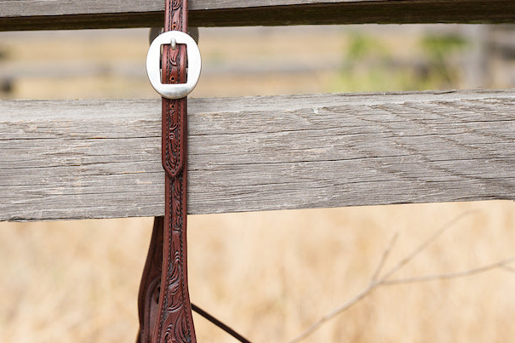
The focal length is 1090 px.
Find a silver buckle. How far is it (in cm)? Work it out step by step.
Position in the image: (189, 64)
Endpoints: (173, 96), (174, 30)
Apparent size = sqrt((174 - 173)^2 + (96 - 30)^2) = 66 px
Actual size: about 4.5 cm
Distance = focal length * actual size / apparent size = 1090 * 4.5 / 66 = 74.3 cm
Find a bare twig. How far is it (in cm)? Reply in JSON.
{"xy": [406, 280], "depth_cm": 104.7}
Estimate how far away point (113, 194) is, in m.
0.775
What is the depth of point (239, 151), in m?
0.776
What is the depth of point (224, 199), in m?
0.775
